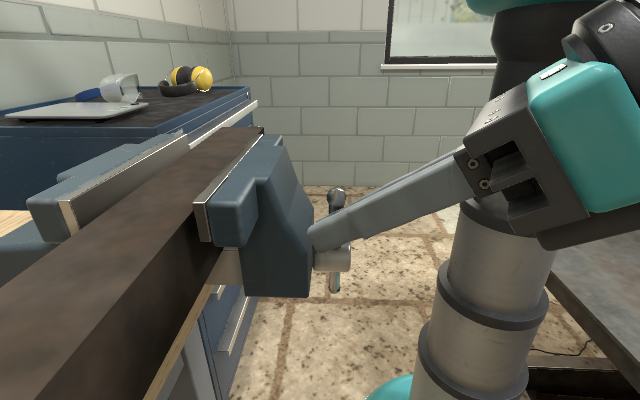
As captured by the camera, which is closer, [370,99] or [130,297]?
[130,297]

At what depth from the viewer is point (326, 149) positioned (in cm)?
264.3

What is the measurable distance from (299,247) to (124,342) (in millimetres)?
111

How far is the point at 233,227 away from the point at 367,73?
2.442 m

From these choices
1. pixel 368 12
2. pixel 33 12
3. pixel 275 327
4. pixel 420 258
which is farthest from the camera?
pixel 368 12

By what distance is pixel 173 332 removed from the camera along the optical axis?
159 millimetres

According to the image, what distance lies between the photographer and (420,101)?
8.010 feet

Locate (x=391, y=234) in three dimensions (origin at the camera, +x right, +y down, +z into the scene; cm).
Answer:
(46.4, 22.4, 205.9)

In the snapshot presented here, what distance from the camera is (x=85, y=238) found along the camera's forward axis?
15.5cm

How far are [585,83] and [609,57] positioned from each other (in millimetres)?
17

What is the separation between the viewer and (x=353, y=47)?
7.556 ft

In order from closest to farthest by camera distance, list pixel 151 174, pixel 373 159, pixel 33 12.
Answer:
pixel 151 174 → pixel 33 12 → pixel 373 159

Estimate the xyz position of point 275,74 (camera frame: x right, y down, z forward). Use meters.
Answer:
(-0.338, -0.953, 2.408)

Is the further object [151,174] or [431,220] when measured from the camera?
[431,220]

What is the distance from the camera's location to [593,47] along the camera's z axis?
0.308 ft

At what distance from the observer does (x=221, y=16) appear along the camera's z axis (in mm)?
2141

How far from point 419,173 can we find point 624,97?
0.075 m

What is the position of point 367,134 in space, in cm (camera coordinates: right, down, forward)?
(38.5, -53.1, 257.0)

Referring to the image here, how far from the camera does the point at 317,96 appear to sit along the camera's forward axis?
246.3 cm

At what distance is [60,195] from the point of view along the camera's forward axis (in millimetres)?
170

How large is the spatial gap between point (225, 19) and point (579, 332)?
268.5 centimetres

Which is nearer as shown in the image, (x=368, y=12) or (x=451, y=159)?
(x=451, y=159)

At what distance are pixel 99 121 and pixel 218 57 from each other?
167.4 cm
